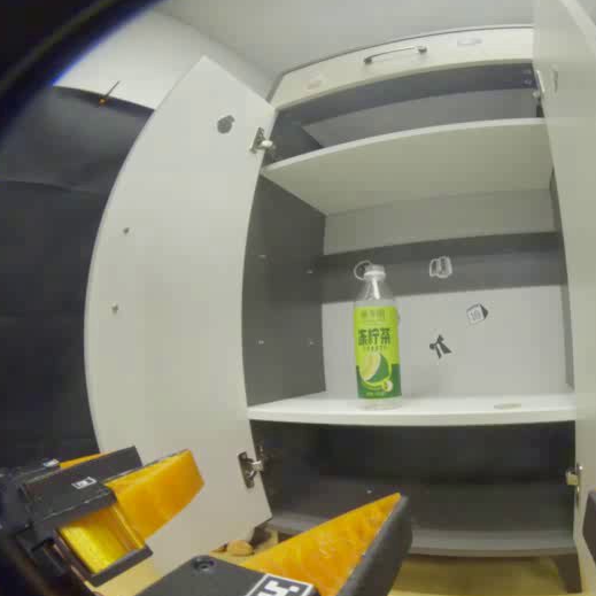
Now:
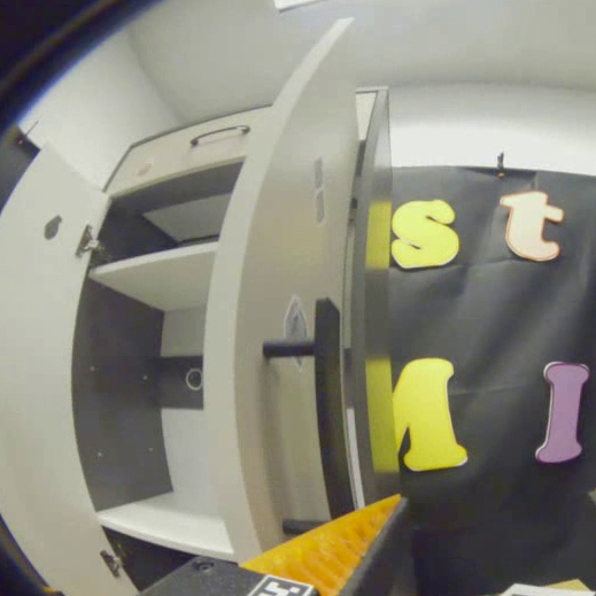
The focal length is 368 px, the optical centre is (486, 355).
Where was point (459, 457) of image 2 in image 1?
out of view
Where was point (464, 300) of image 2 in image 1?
out of view
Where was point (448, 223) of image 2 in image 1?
hidden
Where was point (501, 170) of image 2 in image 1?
out of view
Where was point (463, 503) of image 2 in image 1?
out of view
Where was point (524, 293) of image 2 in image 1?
out of view
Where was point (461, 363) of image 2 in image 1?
out of view
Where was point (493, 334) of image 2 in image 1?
out of view
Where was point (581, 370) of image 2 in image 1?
out of view
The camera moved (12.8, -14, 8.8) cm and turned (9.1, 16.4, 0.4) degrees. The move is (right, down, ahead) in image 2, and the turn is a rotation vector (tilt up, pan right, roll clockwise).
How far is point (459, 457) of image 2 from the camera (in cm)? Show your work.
Same point in image 1: out of view, so can't triangulate
Depth by eye ≈ 84.3 cm
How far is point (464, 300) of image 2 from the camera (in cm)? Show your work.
Same point in image 1: out of view, so can't triangulate
Depth by eye ≈ 92.1 cm
